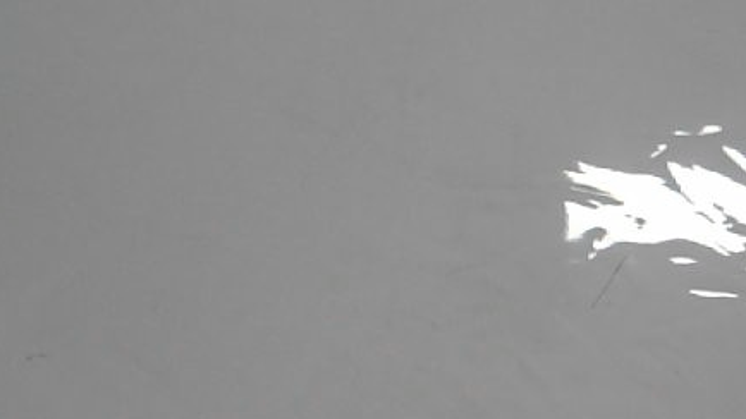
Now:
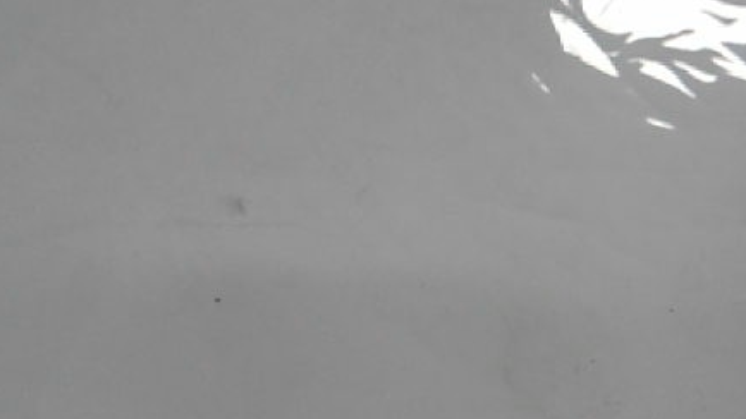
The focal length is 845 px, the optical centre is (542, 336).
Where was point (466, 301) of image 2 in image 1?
out of view
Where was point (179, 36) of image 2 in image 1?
[227, 337]
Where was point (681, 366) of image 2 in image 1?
out of view
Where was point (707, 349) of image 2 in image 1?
out of view
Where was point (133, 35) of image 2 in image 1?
[188, 337]
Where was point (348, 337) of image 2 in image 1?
out of view
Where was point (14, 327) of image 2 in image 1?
out of view
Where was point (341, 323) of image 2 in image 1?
out of view
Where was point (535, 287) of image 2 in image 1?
out of view
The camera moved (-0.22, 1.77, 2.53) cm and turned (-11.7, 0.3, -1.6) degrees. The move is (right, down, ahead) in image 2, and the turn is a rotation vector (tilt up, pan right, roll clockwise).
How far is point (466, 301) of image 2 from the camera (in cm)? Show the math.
In image 1: out of view, so can't triangulate
Estimated depth: about 17.0 cm
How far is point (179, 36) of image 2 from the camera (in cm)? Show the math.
In image 1: (227, 337)
Lens distortion: small
With the camera's turn undone = (227, 337) rotated by (11.7, -0.3, 1.6) degrees = (217, 153)
Shift in y = 153 - 36 = 117 px
Pixels from centre = 153 - 336 = -183 px
Depth = (focal length * move down - pixels from centre * move ahead) / shift = (845 * 1.77 - (-183) * 2.53) / 117 = (1495.65 - (-462.99)) / 117 = 1958.64 / 117 = 16.7 cm
